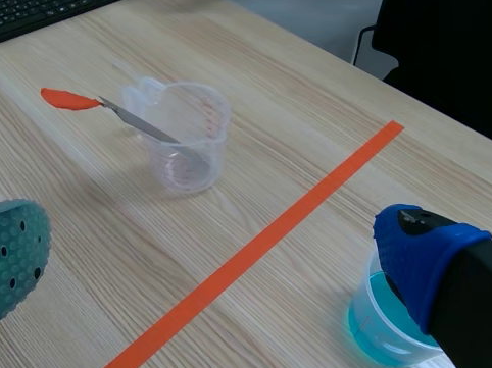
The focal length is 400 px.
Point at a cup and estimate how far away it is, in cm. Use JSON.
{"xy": [192, 112], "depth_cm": 43.6}
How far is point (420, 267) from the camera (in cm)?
9.6
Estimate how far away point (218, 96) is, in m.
0.405
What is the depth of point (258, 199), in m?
0.437
